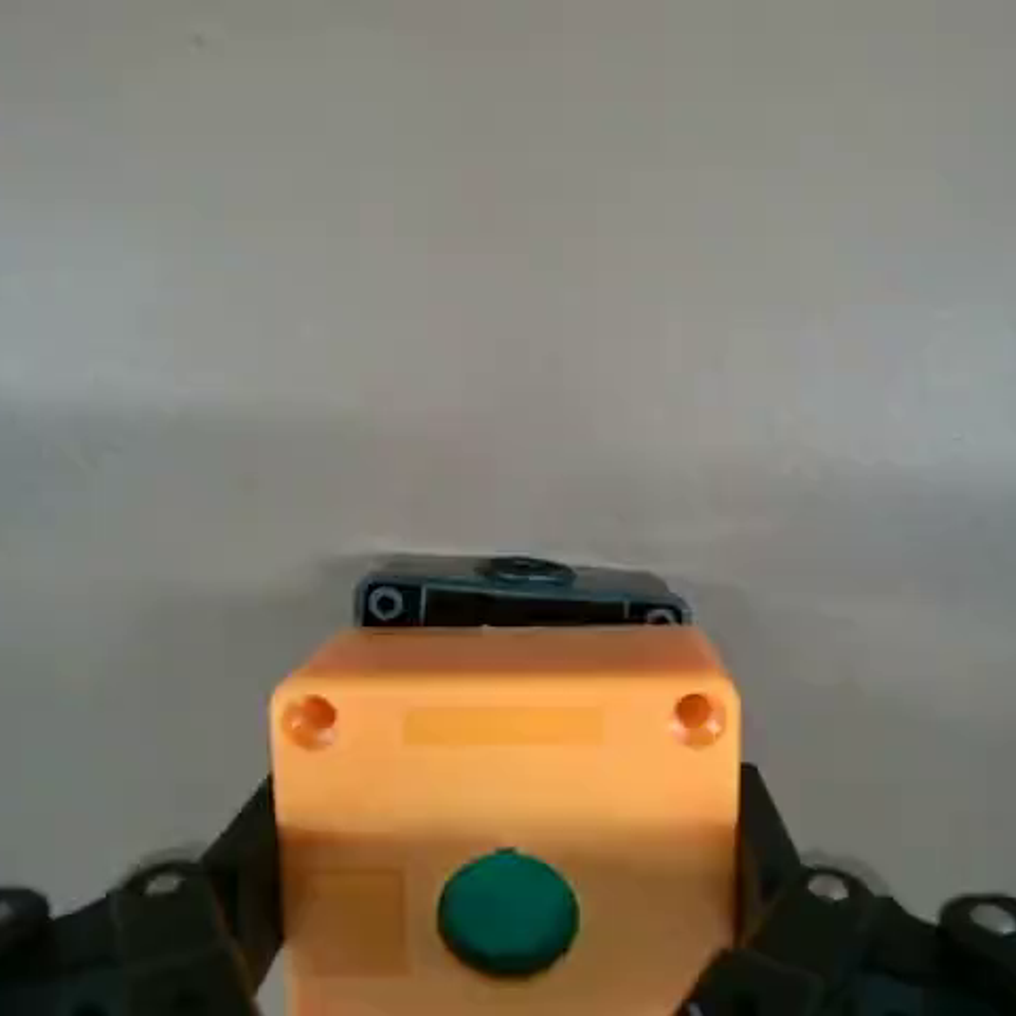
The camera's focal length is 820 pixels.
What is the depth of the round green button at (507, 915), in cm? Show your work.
Physical size ≈ 2.0 cm
Endpoints: (460, 868), (553, 961)
Apparent size = √((553 − 460)² + (961 − 868)²) = 132 px
Depth = focal length × physical size ÷ apparent size = 820 × 2.0 ÷ 132 = 12.4 cm
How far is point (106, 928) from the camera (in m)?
0.096
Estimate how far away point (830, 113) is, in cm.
19.1
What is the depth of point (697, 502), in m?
0.198
